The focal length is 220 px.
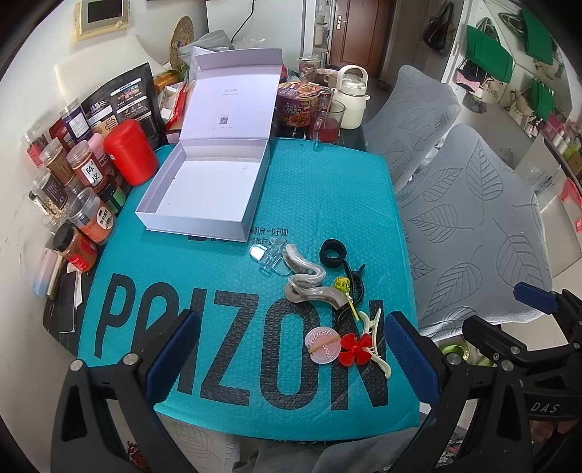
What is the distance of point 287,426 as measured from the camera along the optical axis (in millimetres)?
237

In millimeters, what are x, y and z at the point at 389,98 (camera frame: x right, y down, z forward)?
(437, -645, 748)

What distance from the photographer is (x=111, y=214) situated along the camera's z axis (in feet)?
1.238

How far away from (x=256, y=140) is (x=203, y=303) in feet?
1.130

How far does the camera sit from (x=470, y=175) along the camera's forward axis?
351 mm

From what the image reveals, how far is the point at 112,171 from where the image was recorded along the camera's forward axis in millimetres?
411

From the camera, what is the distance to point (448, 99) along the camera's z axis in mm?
460

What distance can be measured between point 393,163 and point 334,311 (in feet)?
1.998

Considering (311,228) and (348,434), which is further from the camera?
(311,228)

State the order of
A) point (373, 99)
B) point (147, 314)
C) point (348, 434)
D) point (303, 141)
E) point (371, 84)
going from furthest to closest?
point (371, 84) > point (373, 99) > point (303, 141) > point (147, 314) > point (348, 434)

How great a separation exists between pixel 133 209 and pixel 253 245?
31.5 centimetres

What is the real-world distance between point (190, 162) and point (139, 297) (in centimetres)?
33.7

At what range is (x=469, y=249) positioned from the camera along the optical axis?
1.137 feet

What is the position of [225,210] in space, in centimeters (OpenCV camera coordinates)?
(-12.3, -7.0, 41.6)

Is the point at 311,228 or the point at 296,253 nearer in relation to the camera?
the point at 296,253

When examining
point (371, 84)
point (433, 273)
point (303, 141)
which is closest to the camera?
point (433, 273)

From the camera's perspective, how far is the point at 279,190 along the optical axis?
445mm

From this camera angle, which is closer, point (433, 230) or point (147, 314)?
point (147, 314)

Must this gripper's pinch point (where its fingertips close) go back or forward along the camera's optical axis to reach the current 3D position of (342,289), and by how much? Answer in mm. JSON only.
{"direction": "forward", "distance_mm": 195}

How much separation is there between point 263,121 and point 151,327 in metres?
0.462

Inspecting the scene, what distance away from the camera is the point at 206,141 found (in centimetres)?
45.0

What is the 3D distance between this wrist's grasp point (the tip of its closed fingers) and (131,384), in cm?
9.7

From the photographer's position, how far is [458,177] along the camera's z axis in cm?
38.0

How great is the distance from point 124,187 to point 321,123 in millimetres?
519

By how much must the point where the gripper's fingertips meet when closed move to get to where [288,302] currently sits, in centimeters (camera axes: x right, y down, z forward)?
(-0.2, 5.1, 20.6)

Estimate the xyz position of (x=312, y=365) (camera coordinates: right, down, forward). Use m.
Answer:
(0.033, 0.171, 0.289)

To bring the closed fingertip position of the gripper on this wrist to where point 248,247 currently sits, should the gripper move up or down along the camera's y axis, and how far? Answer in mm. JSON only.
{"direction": "up", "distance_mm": 33}
